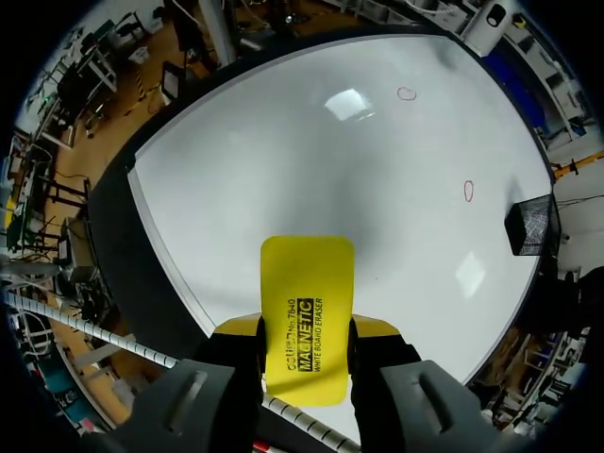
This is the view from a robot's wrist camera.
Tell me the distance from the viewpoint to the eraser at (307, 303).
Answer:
The distance from the camera to the eraser at (307, 303) is 89 mm.
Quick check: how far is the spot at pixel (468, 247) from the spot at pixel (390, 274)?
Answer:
The distance separating the spot at pixel (468, 247) and the spot at pixel (390, 274) is roughly 125 mm.
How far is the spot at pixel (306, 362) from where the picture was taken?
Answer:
The spot at pixel (306, 362) appears at a camera distance of 84 mm.
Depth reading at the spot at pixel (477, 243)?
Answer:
In this image, the depth of the spot at pixel (477, 243) is roughly 193 mm.
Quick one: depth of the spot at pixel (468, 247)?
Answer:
In camera coordinates, the spot at pixel (468, 247) has a depth of 192 mm.
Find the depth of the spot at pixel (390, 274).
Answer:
The estimated depth of the spot at pixel (390, 274) from the camera is 185 mm.
